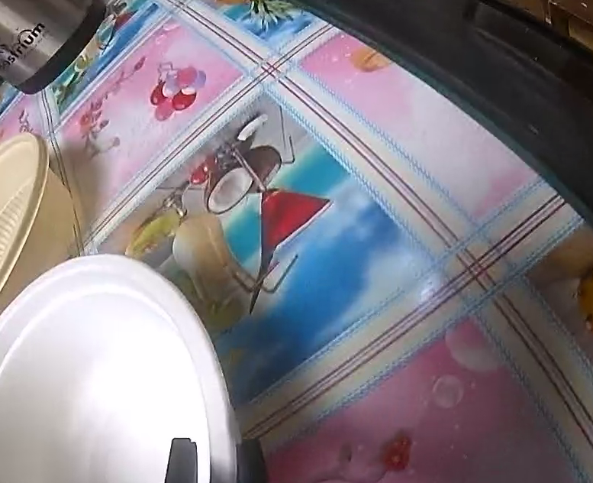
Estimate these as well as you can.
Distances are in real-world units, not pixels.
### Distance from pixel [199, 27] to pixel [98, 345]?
About 22.5 centimetres.

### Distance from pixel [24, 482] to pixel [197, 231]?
About 13.7 centimetres.

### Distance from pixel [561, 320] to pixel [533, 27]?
About 13.3 centimetres.

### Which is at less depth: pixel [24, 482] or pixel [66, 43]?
Pixel [24, 482].

